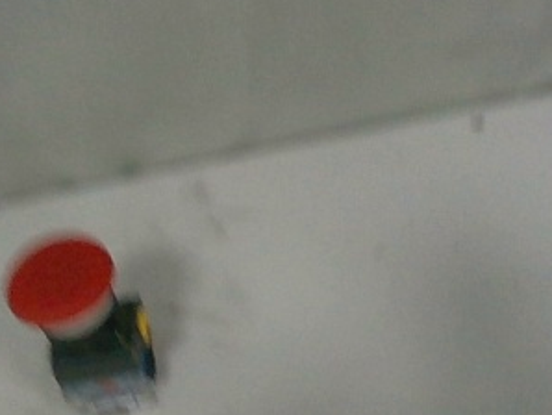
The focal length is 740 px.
* **the red-capped button at 62,278 measured width:** 3.5 cm
